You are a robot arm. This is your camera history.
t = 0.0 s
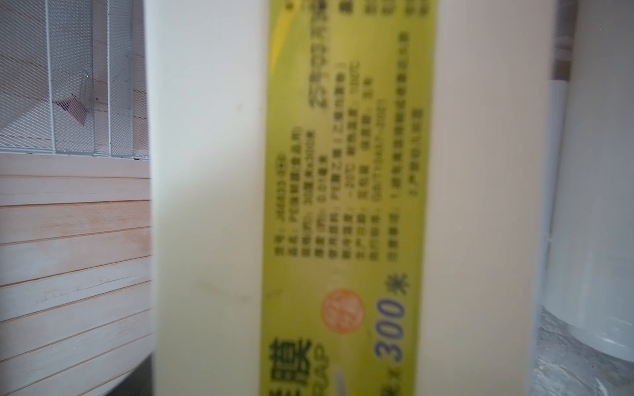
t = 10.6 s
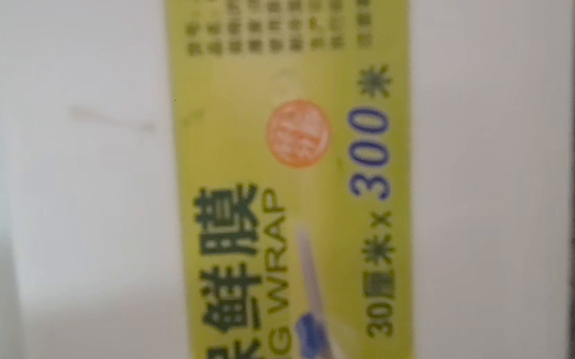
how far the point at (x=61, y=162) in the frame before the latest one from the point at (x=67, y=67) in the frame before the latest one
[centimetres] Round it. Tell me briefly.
That's roughly 16 centimeters.

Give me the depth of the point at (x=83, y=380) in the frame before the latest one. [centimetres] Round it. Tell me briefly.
Approximately 49 centimeters.

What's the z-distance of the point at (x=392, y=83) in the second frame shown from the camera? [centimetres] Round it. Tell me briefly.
It's 6 centimeters away.

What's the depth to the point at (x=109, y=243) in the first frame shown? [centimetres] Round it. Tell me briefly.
Close to 48 centimeters.

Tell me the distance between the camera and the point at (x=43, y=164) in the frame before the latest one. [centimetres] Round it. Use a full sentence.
The point at (x=43, y=164) in the frame before the latest one sits about 39 centimeters away.

